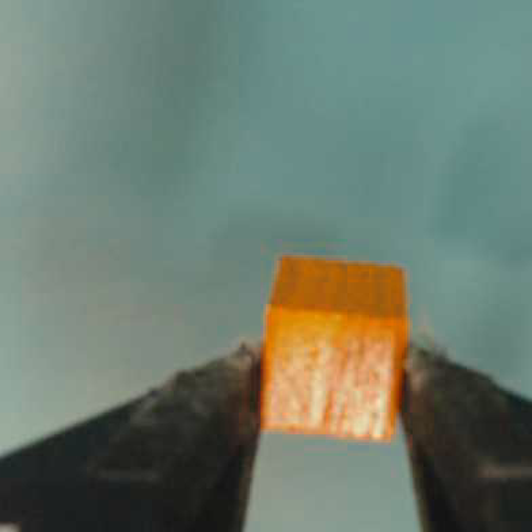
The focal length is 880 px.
**Question:** width of the small orange block @ (337,315) in cm? Tell me briefly.
**Answer:** 2.3 centimeters, roughly.

